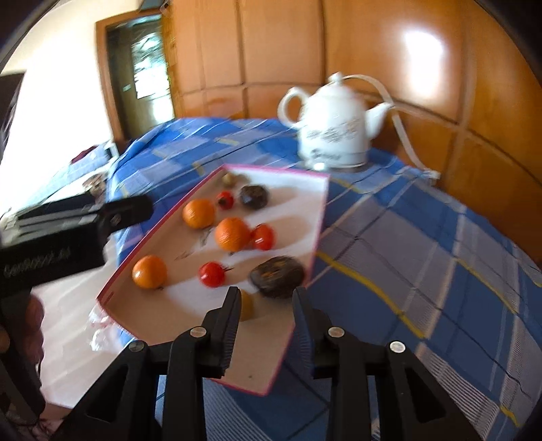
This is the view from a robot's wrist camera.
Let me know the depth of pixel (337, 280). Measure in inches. 7.8
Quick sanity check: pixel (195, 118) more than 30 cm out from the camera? Yes
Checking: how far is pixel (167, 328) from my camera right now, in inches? 6.5
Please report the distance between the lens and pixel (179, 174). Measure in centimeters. 37.7
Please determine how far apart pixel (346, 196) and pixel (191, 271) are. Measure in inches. 9.8
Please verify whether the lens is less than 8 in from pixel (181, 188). No
